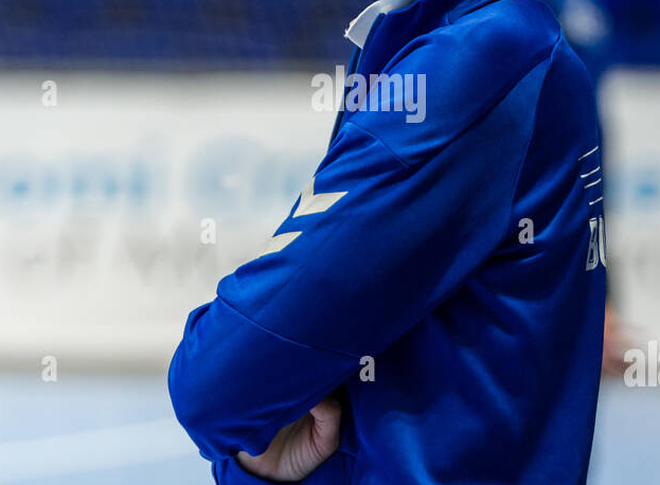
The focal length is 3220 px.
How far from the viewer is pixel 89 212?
47.8 feet

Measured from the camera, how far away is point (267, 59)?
54.7 feet

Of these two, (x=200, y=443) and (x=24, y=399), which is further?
(x=24, y=399)

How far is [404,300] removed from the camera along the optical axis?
9.52 feet

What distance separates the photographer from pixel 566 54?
3.10 meters

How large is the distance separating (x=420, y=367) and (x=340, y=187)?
0.66 feet

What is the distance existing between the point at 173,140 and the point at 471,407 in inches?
465

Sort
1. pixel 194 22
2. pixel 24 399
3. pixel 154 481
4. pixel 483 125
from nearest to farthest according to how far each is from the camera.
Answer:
pixel 483 125 → pixel 154 481 → pixel 24 399 → pixel 194 22

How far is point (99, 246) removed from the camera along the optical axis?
47.8 ft

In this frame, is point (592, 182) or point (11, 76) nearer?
point (592, 182)

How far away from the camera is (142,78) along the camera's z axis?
15.0 metres

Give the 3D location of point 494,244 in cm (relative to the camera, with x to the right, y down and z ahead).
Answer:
(15, 0, 297)

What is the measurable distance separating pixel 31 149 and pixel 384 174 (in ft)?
39.0

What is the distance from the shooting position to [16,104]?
48.5 feet

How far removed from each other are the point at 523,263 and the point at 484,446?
0.58 feet

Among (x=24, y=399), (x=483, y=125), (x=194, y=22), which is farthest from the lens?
(x=194, y=22)

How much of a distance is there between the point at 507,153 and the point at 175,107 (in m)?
11.9

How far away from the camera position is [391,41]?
3.22 metres

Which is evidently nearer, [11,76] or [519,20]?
[519,20]

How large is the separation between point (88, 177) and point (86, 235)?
268 mm

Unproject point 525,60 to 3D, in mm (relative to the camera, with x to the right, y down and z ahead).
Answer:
(183, -169, 2998)

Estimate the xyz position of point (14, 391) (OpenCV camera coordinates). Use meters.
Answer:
(-1.36, 0.64, 13.97)

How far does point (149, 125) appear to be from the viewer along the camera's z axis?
1483 cm
